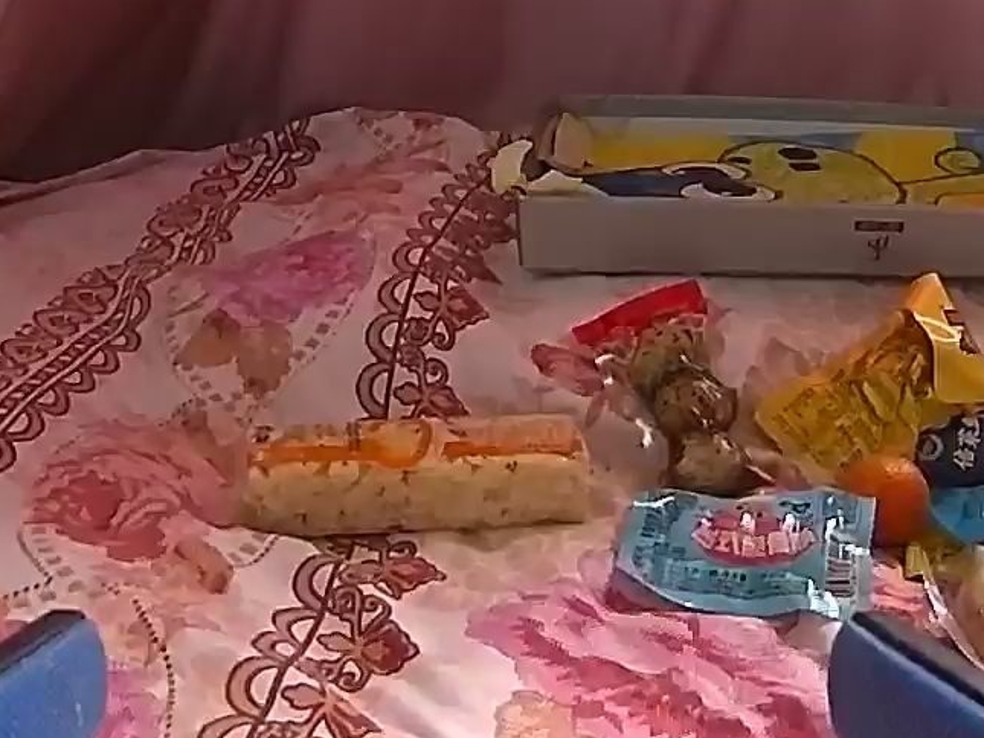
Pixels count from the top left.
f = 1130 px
Hey, quick question: would the long rice-cracker bar be narrow enough for the gripper if the fingers open to 7 centimeters? Answer yes or no. -> yes
Where the long rice-cracker bar seen at (414,471) currently is, that's where the shallow white box seen at (855,241) should go; what's the move in the camera's left/right, up/down and forward/back directions? (Unit: centimetres) -> left: 19.7 centimeters, down: 9.3 centimeters, back: 9.2 centimeters
To get the blue packet to the shallow white box seen at (855,241), which way does it have to go in the frame: down or up? -> up
